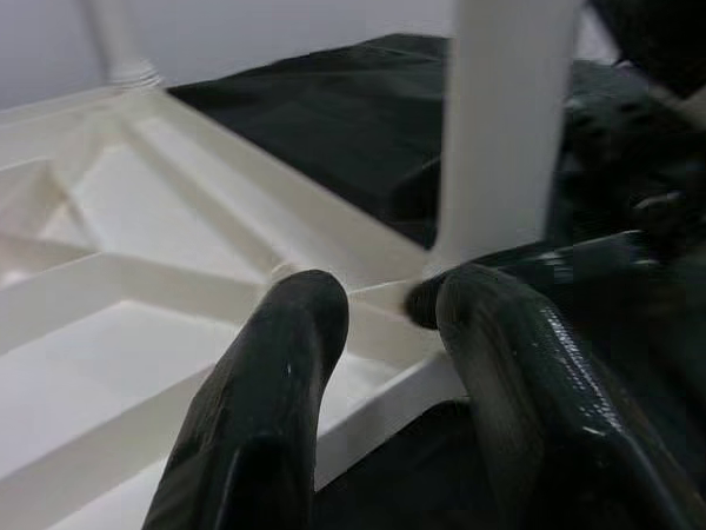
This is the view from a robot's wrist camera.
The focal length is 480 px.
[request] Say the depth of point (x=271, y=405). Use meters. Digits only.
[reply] 0.060
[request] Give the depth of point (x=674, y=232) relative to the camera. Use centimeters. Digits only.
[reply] 14.9
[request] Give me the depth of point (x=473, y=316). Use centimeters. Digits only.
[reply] 7.8
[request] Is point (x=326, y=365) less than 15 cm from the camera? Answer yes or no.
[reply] Yes.
